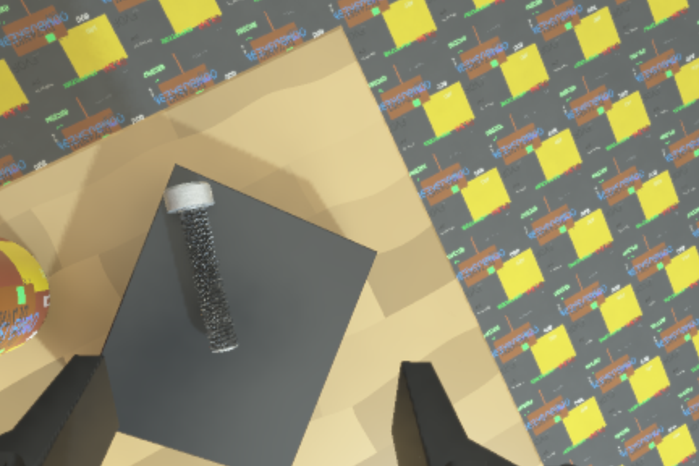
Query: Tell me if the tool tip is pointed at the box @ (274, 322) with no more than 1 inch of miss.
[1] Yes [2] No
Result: 2
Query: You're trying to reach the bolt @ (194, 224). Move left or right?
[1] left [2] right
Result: 1
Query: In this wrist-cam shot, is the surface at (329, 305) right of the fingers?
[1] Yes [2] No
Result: 1
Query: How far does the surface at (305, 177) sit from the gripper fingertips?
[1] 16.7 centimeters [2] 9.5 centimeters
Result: 1
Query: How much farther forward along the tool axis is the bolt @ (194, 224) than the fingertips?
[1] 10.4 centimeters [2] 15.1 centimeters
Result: 1
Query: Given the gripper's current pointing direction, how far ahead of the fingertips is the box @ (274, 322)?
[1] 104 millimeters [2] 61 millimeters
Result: 1
